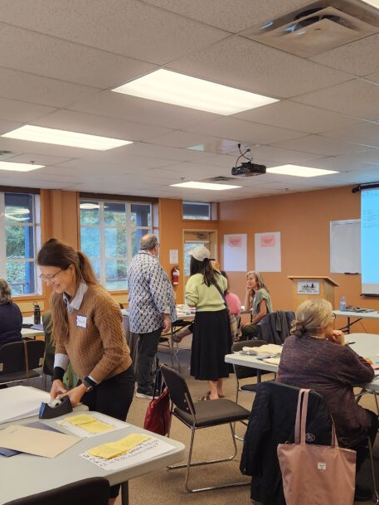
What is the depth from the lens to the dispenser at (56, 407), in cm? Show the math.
Edge pixels: (38, 413), (72, 403)
Actual span across the view ≈ 17.1 cm
Span in pixels = √((72 − 38)² + (413 − 403)²) = 35 px
Focal length ≈ 560 px
Distance = focal length × actual span ÷ span in pixels = 560 × 17.1 ÷ 35 = 273.6 cm
